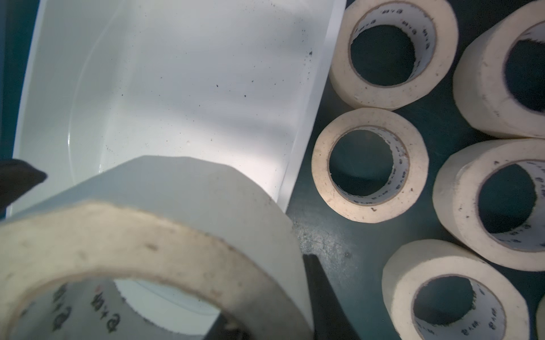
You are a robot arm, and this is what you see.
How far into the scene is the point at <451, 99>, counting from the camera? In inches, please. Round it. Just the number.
9
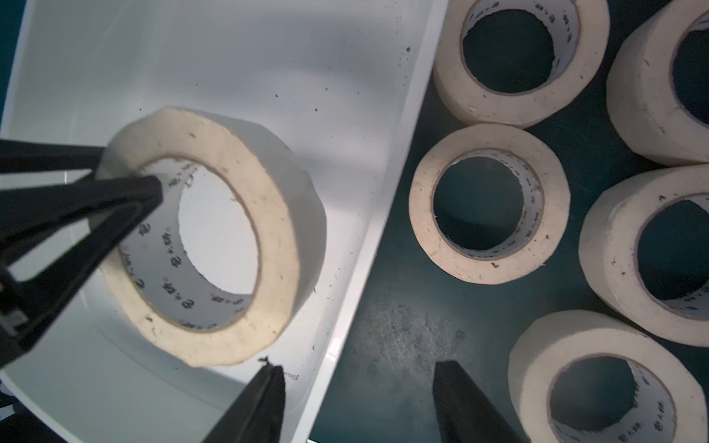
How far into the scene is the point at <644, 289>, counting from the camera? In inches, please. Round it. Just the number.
8
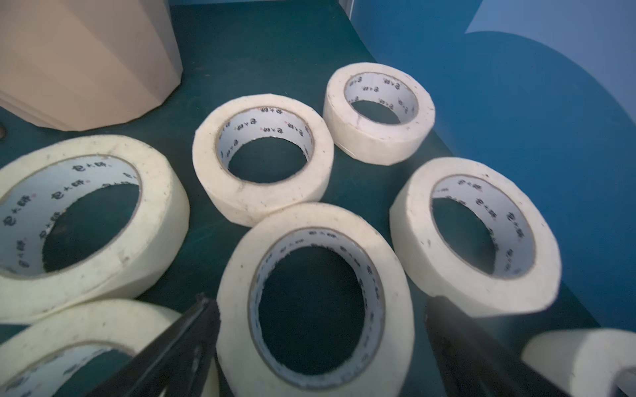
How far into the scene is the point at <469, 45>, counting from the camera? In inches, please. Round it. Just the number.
9
